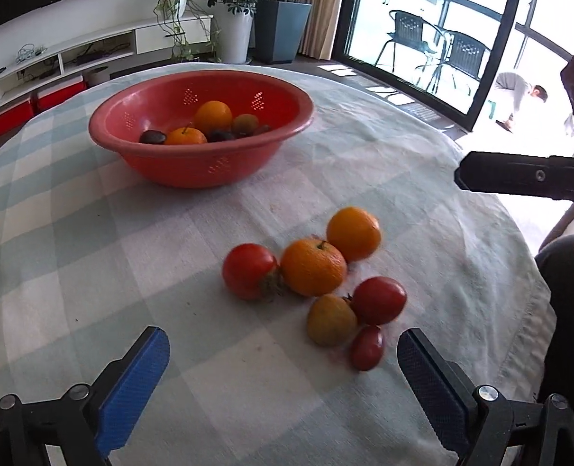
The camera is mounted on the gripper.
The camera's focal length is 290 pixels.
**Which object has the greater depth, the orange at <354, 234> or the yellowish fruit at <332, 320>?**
orange

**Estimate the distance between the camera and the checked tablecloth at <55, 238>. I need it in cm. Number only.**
17.2

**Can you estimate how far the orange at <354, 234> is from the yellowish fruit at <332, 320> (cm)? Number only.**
5.9

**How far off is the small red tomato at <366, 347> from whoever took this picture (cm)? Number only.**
14.1

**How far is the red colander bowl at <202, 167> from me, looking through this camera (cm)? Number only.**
19.1

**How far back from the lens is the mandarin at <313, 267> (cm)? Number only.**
15.7

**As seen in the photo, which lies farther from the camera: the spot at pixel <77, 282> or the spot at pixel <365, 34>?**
spot at pixel <365, 34>

